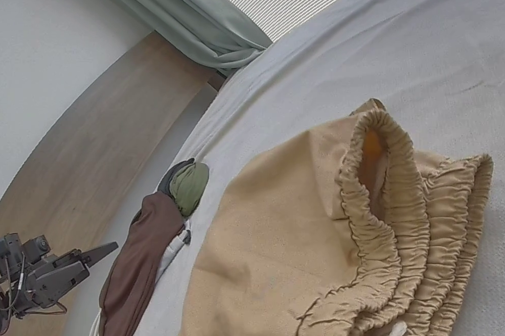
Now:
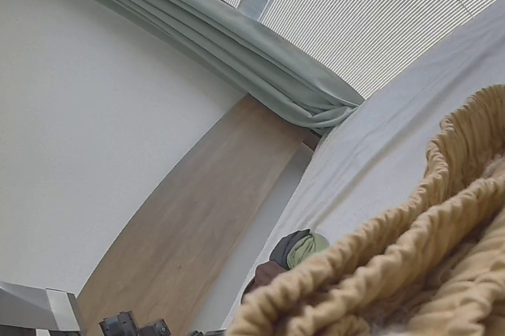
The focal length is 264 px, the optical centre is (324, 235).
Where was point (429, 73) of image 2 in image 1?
[329, 19]
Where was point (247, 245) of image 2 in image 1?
[143, 185]
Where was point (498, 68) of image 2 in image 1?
[380, 12]
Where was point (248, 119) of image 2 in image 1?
[152, 57]
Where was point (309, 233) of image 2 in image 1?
[192, 161]
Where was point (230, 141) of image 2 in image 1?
[131, 78]
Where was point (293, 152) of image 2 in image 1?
[196, 92]
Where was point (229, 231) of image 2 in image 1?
[125, 170]
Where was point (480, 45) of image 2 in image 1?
out of view
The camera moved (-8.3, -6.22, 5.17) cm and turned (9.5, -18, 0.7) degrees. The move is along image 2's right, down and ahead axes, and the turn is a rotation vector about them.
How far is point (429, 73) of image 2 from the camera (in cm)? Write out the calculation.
Match in image 1: (329, 19)
Lens distortion: too large to triangulate
Depth ≈ 68.4 cm
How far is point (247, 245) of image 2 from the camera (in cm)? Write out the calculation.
Match in image 1: (143, 185)
Lens distortion: too large to triangulate
Depth ≈ 105.6 cm
